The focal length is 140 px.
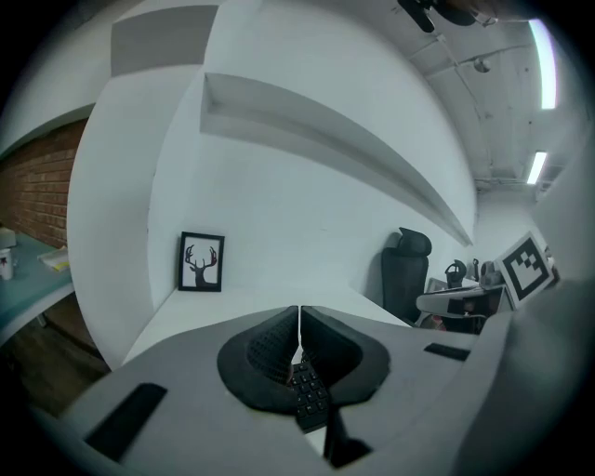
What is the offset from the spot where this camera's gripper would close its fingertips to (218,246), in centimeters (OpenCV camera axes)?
(-29.2, -1.6, 35.1)

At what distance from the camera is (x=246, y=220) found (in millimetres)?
499

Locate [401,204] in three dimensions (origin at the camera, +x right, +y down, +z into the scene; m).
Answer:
(0.700, -0.215, 0.821)

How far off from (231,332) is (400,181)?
1.115m

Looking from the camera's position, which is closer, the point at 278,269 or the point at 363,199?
the point at 278,269

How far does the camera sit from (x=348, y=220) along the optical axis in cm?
66.5

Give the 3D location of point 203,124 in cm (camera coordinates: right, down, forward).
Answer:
(-35.2, -41.6, 37.4)

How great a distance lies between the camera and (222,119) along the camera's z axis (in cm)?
40.2

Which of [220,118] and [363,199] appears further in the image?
[363,199]

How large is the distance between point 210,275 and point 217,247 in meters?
0.102

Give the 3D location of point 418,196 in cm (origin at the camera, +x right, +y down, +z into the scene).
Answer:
(97.8, -32.5, 91.2)

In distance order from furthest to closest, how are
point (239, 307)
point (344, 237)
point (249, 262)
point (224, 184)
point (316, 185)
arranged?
point (344, 237) → point (316, 185) → point (249, 262) → point (224, 184) → point (239, 307)

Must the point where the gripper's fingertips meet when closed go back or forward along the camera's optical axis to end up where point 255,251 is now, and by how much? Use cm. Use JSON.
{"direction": "forward", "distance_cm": 41.5}

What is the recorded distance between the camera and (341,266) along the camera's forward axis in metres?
0.687

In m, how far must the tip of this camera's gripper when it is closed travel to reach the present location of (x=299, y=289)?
0.523

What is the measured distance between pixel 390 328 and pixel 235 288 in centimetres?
54.6

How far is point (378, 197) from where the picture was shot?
28.66 inches

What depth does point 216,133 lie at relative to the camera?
1.333 feet

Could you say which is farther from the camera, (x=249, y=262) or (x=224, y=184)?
(x=249, y=262)

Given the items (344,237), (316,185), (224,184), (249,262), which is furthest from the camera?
(344,237)

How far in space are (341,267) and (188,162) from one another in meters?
0.790

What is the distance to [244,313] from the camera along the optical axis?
1.208ft

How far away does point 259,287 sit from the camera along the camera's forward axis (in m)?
0.546

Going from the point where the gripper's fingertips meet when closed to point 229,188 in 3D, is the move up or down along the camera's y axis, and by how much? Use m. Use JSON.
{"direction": "up", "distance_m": 0.227}

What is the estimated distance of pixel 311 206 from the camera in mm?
586

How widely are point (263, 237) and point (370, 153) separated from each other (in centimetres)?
67.5

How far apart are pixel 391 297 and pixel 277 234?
758mm
